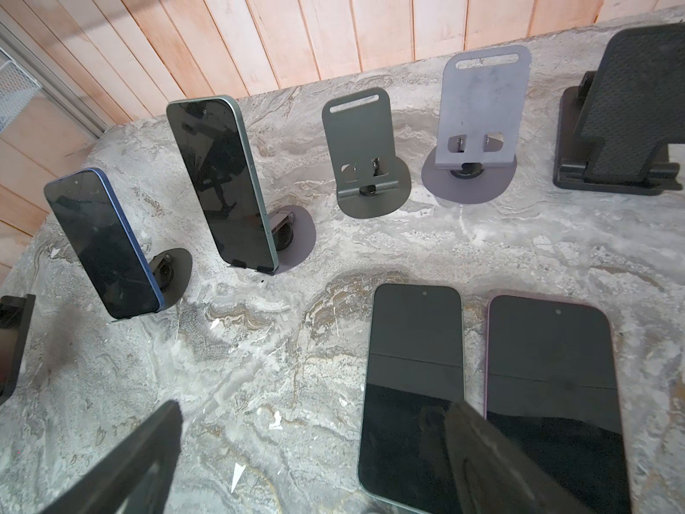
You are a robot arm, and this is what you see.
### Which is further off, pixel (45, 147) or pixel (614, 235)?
pixel (45, 147)

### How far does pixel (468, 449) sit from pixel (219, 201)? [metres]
about 0.239 m

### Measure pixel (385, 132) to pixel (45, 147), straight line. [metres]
about 0.743 m

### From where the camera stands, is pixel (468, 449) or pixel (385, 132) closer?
pixel (468, 449)

